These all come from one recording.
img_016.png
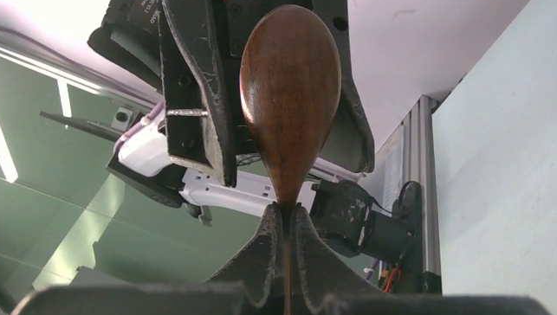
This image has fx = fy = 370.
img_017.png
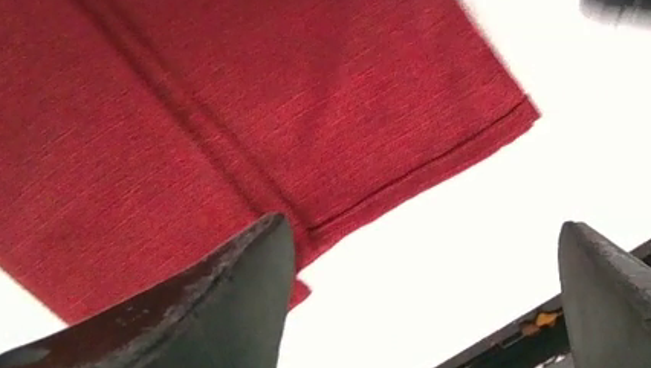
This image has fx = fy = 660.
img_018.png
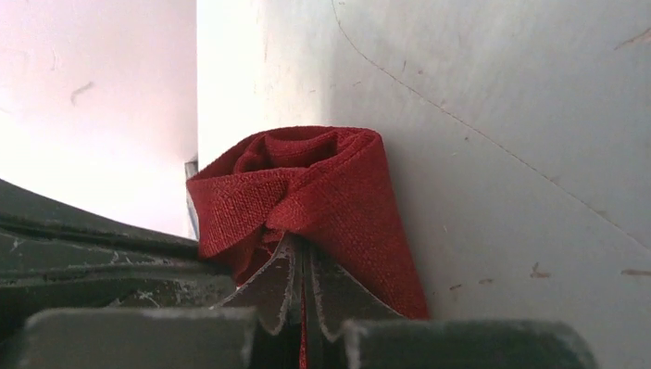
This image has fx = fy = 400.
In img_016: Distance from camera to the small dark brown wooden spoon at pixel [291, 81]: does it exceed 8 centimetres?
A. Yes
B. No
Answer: A
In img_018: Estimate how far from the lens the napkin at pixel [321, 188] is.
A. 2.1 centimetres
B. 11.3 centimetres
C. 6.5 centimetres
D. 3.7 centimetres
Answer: B
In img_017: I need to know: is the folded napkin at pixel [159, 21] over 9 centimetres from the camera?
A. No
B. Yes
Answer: B
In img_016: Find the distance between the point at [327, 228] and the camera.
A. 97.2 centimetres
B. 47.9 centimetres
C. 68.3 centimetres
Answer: B
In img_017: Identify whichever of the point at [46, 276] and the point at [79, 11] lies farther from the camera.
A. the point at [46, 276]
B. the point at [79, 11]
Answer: A
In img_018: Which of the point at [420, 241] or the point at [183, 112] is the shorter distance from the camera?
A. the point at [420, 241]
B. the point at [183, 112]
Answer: A
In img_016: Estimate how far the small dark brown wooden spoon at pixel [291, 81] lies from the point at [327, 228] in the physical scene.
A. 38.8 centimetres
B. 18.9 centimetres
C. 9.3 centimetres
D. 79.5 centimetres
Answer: A
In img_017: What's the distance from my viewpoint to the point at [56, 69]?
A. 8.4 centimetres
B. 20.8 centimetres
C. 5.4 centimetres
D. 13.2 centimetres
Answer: B
